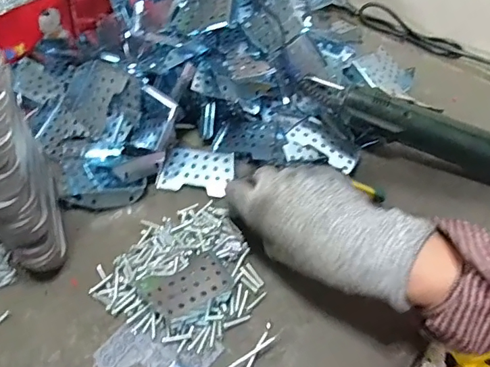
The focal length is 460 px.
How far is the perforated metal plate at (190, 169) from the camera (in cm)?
44.8
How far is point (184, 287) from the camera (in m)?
0.36
